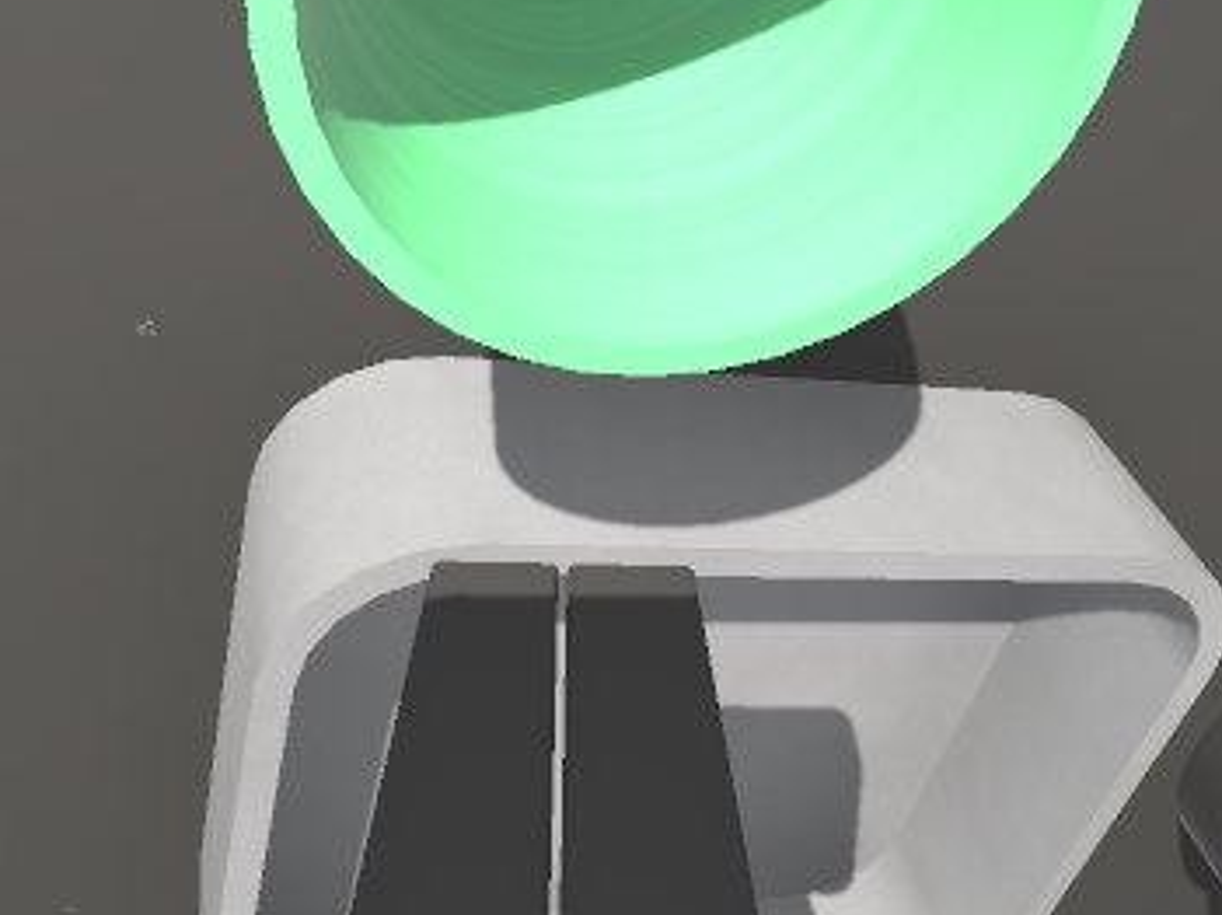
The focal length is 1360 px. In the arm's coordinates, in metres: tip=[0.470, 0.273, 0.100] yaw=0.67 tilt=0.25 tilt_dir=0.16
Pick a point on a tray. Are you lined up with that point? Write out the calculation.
Tray: pixel (836, 696)
Spot straight below the gripper: (416, 85)
Offset right in the picture ≈ 0.078 m
Offset up in the picture ≈ -0.141 m
Picture right, in the arm's axes = (cos(yaw), sin(yaw)) = (cos(0.67), sin(0.67)) = (0.784, 0.621)
Picture up, in the arm's axes = (-sin(yaw), cos(yaw)) = (-0.621, 0.784)
Move = offset right * picture right + offset up * picture up = 0.078 * (0.784, 0.621) + (-0.141) * (-0.621, 0.784) = (0.149, -0.062) m
Goal = tip + move = (0.470, 0.273) + (0.149, -0.062) = (0.619, 0.211) m
Distance to move = sqrt(0.149^2 + (-0.062)^2) = 0.161 m
Lined up (within 0.02 m)? 0.161 >= 0.02, so no
